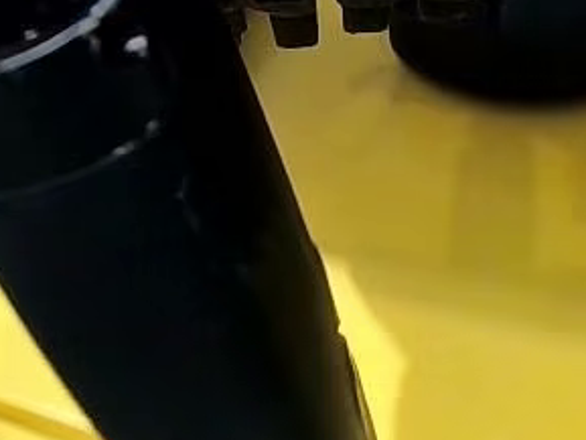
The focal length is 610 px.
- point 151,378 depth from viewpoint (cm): 7.0
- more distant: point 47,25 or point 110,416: point 110,416
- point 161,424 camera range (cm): 7.5
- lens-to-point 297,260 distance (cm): 7.3
